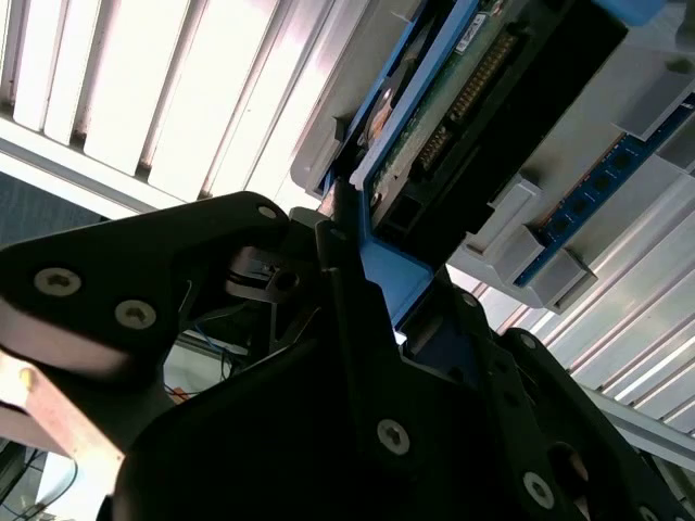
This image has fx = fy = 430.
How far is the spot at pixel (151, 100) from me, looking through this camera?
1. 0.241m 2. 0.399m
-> 1
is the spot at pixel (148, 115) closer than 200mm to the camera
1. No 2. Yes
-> 1
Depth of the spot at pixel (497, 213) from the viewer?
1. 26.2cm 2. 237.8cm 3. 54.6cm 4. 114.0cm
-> 1
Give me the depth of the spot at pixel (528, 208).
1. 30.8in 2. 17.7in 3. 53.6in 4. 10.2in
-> 4
